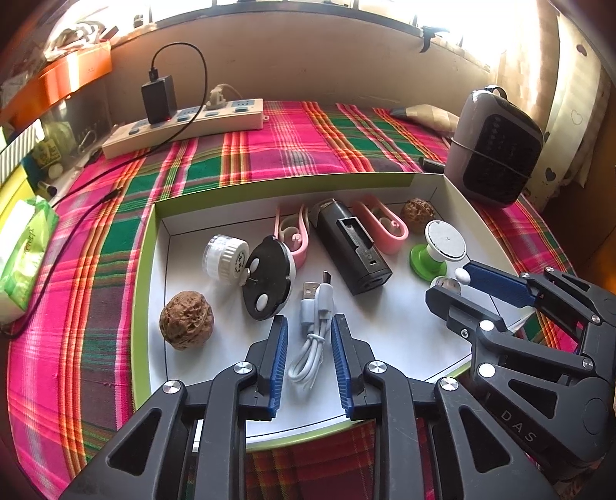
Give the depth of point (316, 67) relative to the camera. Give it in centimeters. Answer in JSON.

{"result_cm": 36.1}

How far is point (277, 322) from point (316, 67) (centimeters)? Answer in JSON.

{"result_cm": 49.0}

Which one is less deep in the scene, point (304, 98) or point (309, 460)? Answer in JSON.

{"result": "point (309, 460)"}

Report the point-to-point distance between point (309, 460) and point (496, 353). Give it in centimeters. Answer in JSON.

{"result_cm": 10.1}

